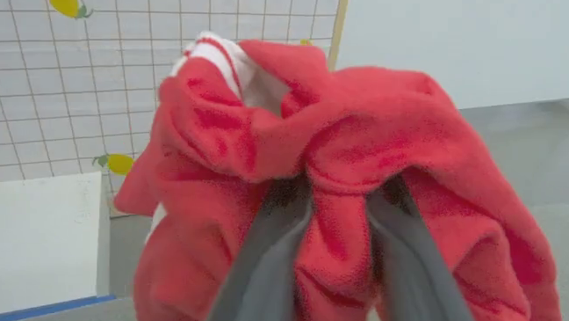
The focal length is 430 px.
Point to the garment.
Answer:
(392, 120)

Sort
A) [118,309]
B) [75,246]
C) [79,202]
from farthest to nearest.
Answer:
1. [79,202]
2. [75,246]
3. [118,309]

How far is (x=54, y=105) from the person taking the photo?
76.8 cm

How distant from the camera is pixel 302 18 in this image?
0.80 m

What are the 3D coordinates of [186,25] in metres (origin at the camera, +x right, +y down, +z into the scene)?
(-0.169, -0.236, 0.741)

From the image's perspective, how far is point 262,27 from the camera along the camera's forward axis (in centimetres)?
78.6

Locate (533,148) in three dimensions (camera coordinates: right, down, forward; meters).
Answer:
(0.907, -0.044, 1.481)

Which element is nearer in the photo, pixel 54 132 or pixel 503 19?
pixel 54 132

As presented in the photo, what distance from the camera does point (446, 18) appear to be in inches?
44.53

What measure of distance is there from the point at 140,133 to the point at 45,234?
9.33 inches

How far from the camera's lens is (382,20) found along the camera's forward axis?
1.07m

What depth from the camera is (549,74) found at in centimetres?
143.9

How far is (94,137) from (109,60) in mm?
169

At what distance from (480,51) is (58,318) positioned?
4.125ft

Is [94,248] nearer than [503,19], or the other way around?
[94,248]

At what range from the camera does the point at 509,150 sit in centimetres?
144.7

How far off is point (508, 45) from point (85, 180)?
1243mm

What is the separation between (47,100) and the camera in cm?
75.7
